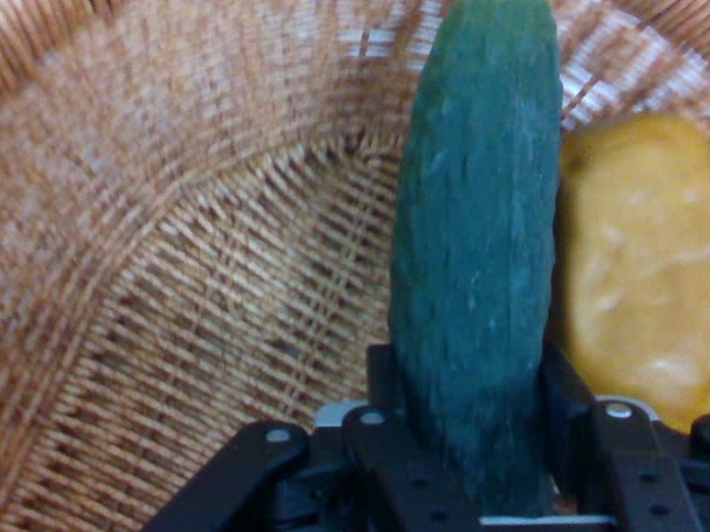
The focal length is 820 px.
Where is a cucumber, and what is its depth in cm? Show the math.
Pixel: (474, 245)
Endpoints: (392, 240), (552, 245)
Apparent span = sqrt((552 - 392)**2 + (245 - 240)**2) = 160 px
True span ~ 3.3 cm
Distance = focal length * true span / apparent span = 820 * 3.3 / 160 = 16.9 cm
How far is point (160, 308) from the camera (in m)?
0.246
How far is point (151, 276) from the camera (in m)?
0.246
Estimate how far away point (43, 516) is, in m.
0.233
